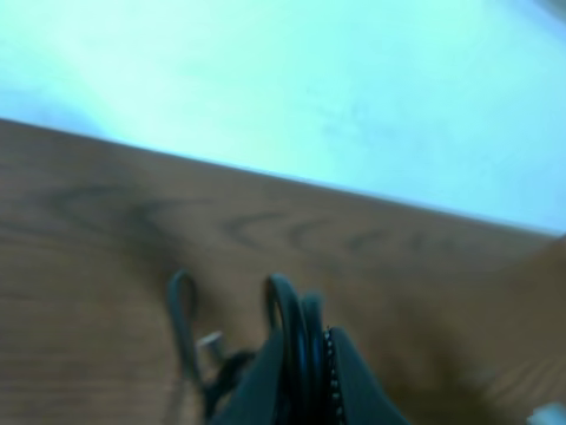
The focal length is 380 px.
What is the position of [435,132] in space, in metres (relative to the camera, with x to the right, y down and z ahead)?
(0.226, -0.117, 0.550)

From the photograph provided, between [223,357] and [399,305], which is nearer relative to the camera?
[223,357]

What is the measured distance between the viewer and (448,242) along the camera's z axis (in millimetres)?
713

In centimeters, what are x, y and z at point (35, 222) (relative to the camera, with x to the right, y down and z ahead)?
(-25.3, 1.0, 40.9)

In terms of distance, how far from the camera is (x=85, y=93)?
17.21 inches

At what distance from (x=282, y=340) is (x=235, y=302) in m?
0.388

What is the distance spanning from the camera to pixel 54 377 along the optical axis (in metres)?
0.347

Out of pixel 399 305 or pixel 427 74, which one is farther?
pixel 399 305

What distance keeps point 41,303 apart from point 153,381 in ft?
0.420

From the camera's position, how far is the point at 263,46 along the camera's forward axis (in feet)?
1.341

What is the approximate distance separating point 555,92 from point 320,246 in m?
0.396

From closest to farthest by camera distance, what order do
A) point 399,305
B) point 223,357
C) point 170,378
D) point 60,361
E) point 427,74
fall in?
point 60,361 → point 170,378 → point 223,357 → point 427,74 → point 399,305

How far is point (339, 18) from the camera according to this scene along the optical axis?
389 mm

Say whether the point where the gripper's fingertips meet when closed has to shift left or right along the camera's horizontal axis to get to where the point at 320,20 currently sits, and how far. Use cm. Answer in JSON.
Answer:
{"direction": "right", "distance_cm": 3.3}

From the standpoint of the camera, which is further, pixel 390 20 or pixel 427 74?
pixel 427 74

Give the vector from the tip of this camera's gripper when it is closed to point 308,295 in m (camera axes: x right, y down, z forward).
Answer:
(0.029, 0.077, 0.413)

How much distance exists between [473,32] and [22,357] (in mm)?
554

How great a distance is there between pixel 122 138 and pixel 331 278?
0.333 m

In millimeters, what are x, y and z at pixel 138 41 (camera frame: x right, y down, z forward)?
(-144, -171, 392)

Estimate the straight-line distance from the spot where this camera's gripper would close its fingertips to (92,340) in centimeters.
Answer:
34.7

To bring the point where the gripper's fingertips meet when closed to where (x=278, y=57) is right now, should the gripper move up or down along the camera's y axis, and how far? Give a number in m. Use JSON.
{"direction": "up", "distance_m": 0.203}

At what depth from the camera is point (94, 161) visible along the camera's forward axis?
477 mm

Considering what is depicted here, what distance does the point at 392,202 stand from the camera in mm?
697

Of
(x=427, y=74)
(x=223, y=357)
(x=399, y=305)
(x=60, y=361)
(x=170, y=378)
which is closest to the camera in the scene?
(x=60, y=361)

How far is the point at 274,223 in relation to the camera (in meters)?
0.548

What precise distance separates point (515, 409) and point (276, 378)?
67.4cm

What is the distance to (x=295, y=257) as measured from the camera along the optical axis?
532 mm
